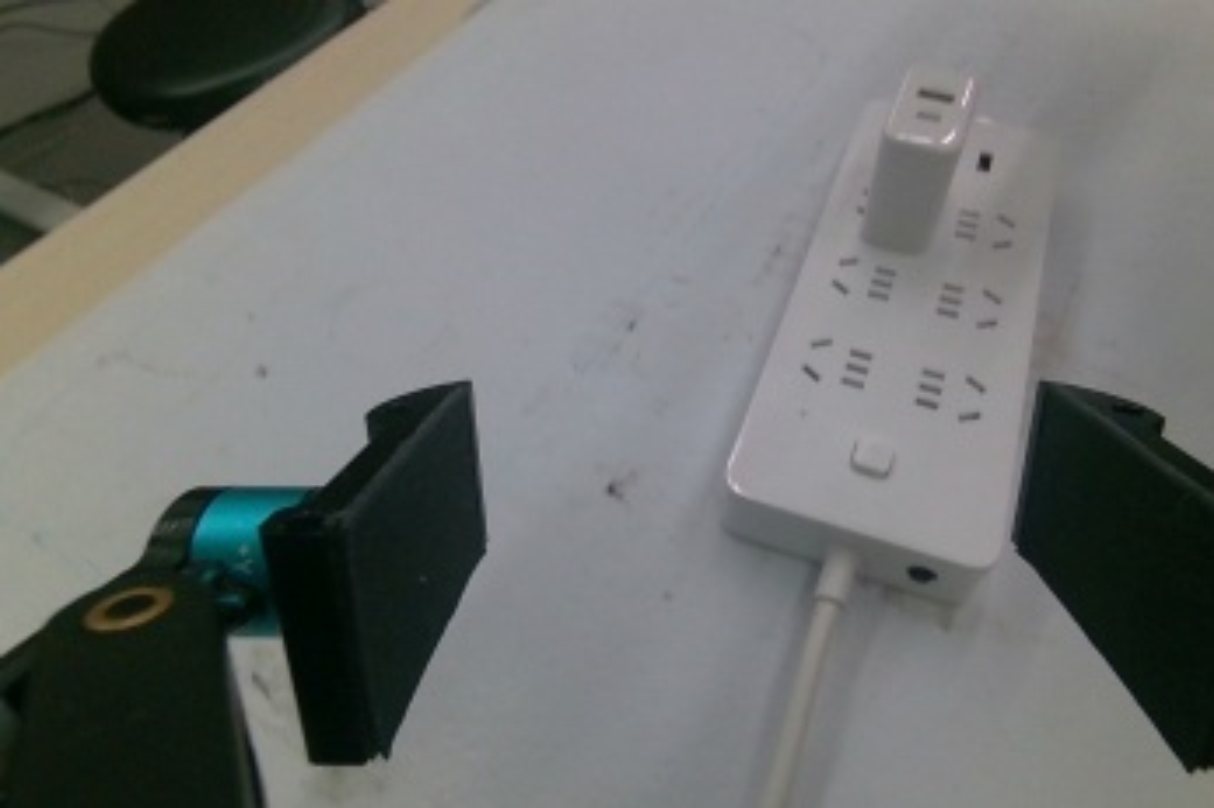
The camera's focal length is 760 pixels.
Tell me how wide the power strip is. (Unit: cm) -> 8.5 centimeters
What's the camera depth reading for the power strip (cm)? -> 24.1 centimeters
